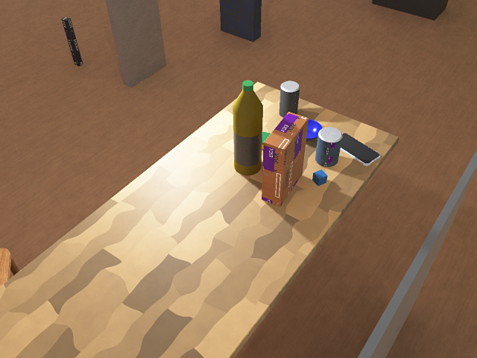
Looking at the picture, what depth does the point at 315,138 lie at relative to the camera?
5.166 feet

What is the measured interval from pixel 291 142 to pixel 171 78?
8.048 feet

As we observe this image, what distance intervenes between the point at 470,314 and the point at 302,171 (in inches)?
49.26

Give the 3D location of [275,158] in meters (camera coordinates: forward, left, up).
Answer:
(1.269, -0.099, 0.055)

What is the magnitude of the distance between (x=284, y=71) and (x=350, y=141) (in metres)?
2.127

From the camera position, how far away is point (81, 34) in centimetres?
404.6

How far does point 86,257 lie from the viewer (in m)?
1.267

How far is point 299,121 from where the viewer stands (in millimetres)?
1317

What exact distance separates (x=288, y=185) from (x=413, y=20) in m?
3.416

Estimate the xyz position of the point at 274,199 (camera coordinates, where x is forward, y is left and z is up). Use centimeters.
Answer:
(137.9, -10.6, -6.0)

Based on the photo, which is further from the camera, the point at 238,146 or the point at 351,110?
the point at 351,110

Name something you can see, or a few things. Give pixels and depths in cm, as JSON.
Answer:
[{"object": "can", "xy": [288, 98], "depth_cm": 162.0}]

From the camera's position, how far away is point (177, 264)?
1.248 meters

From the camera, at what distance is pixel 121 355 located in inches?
42.22

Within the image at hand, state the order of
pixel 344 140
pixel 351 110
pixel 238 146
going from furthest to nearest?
pixel 351 110 > pixel 344 140 > pixel 238 146

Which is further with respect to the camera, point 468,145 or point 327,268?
point 468,145

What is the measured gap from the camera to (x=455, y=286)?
7.337 ft

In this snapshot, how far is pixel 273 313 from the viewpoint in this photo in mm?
2145
